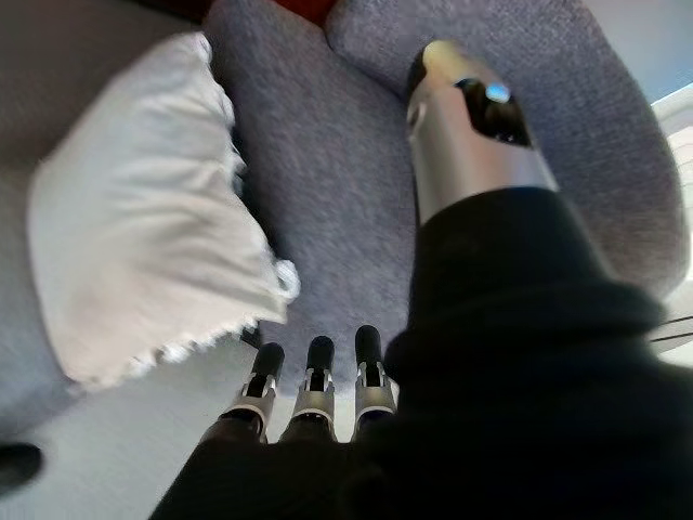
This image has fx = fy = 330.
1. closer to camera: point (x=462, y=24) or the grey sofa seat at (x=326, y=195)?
The grey sofa seat at (x=326, y=195)
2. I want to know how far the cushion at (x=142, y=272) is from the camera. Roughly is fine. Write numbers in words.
Three hundred seventy-three millimetres
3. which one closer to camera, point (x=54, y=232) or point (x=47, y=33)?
Point (x=54, y=232)
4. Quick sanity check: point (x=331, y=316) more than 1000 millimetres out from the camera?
Nope
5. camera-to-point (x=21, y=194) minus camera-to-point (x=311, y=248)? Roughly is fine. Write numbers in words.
One hundred seventeen millimetres
